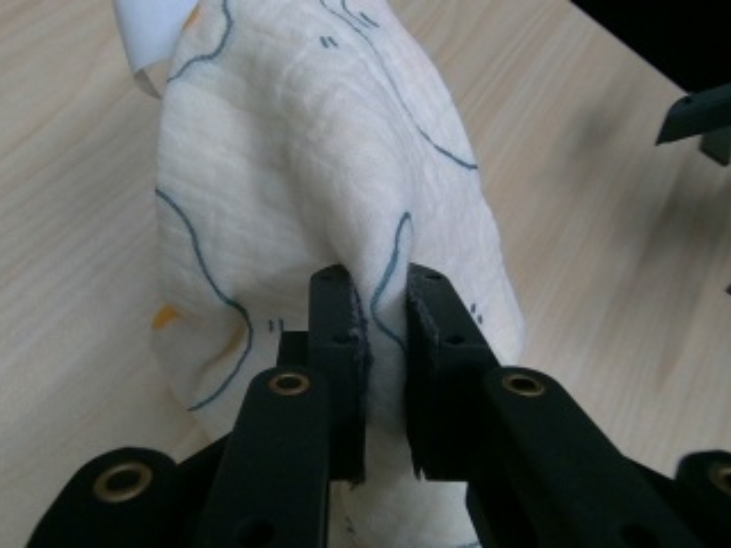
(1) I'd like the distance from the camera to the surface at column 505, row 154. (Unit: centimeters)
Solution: 27.0 centimeters
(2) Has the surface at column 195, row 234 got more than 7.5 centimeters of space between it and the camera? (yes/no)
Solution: yes
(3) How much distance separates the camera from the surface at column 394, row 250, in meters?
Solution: 0.091 meters
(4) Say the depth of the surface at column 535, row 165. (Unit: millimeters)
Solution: 274 millimeters
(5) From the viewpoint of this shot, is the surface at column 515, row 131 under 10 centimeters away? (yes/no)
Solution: no
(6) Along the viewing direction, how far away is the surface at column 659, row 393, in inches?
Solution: 9.7 inches
